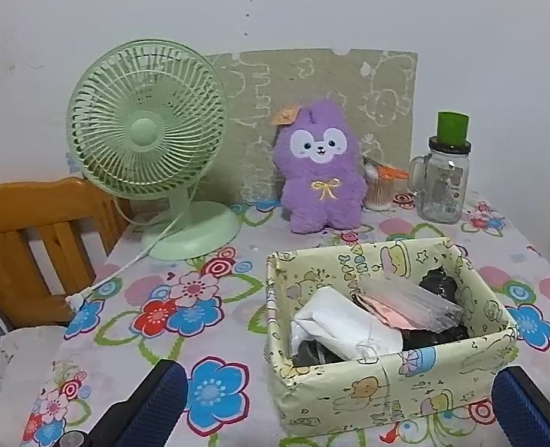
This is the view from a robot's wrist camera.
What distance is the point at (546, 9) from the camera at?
Somewhere near 50.1 cm.
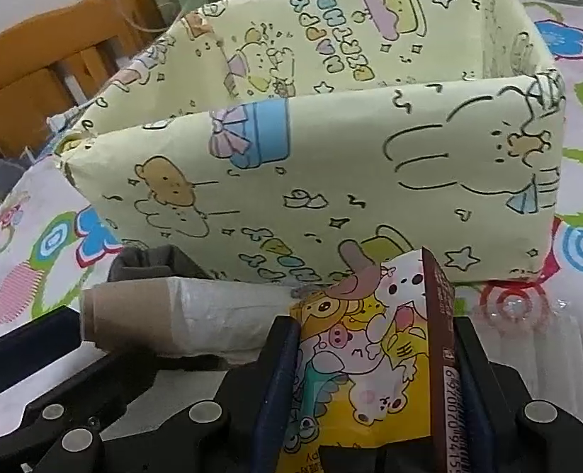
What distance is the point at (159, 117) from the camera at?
Somewhere near 22.2 cm.
